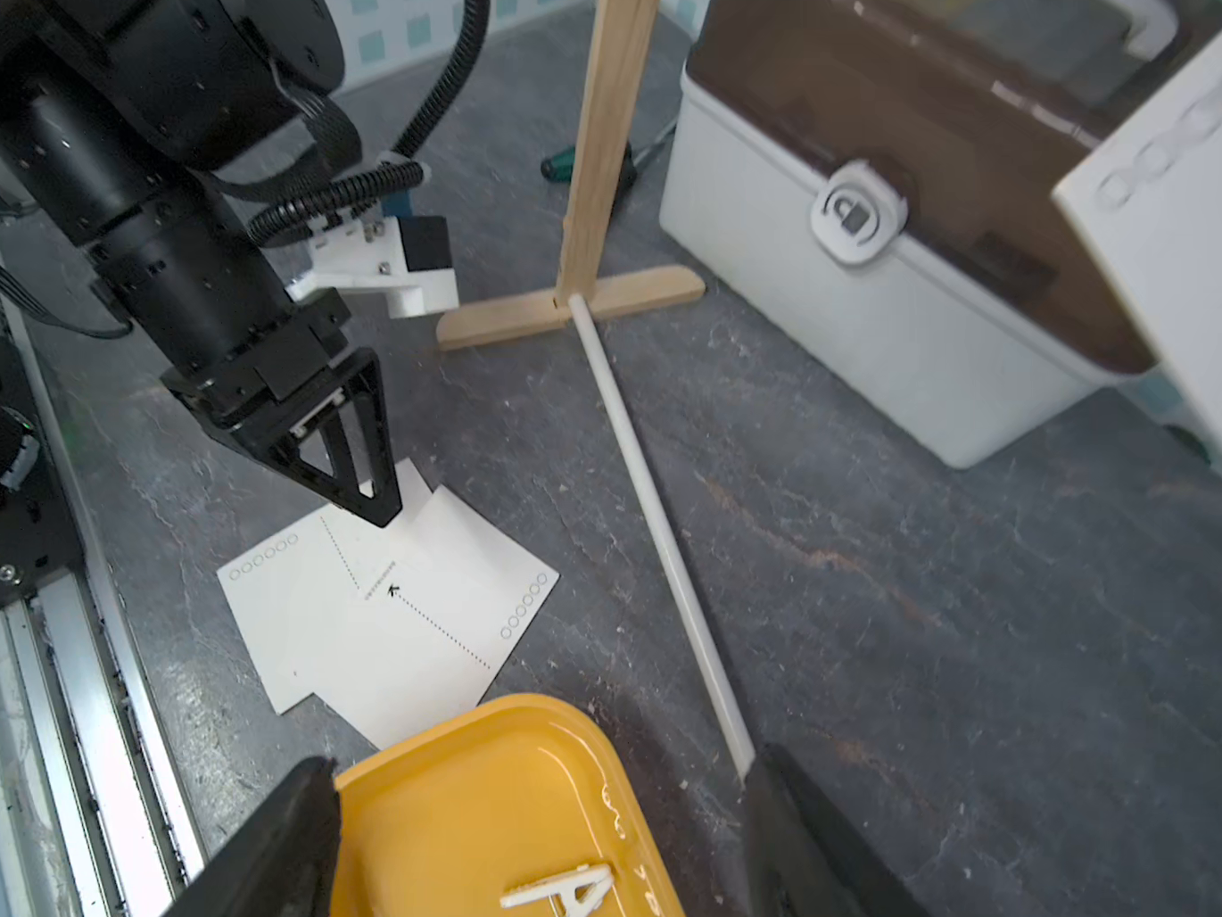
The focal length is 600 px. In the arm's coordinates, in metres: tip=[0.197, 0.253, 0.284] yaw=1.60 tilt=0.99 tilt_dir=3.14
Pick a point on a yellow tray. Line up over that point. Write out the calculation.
Yellow tray: at (496, 804)
Spot straight below the gripper: (507, 824)
Error right in the image ≈ -0.006 m
Error up in the image ≈ 0.009 m
Image right, in the arm's axes = (cos(yaw), sin(yaw)) = (cos(1.60), sin(1.60)) = (-0.029, 1.000)
Image up, in the arm's axes = (-sin(yaw), cos(yaw)) = (-1.000, -0.029)
Move = error right × image right + error up × image up = -0.006 × (-0.029, 1.000) + 0.009 × (-1.000, -0.029) = (-0.009, -0.006) m
New position = tip + move = (0.197, 0.253) + (-0.009, -0.006) = (0.188, 0.247) m
Length of the move = √((-0.009)² + (-0.006)²) = 0.011 m
Lined up before the move (within 0.02 m)? 0.011 < 0.02, so yes
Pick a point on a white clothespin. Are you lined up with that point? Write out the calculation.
White clothespin: at (590, 878)
Spot straight below the gripper: (507, 824)
Error right in the image ≈ 0.045 m
Error up in the image ≈ -0.022 m
Image right, in the arm's axes = (cos(yaw), sin(yaw)) = (cos(1.60), sin(1.60)) = (-0.029, 1.000)
Image up, in the arm's axes = (-sin(yaw), cos(yaw)) = (-1.000, -0.029)
Move = error right × image right + error up × image up = 0.045 × (-0.029, 1.000) + (-0.022) × (-1.000, -0.029) = (0.021, 0.046) m
New position = tip + move = (0.197, 0.253) + (0.021, 0.046) = (0.218, 0.299) m
Length of the move = √(0.021² + 0.046²) = 0.051 m
Lined up (within 0.02 m)? 0.051 ≥ 0.02, so no
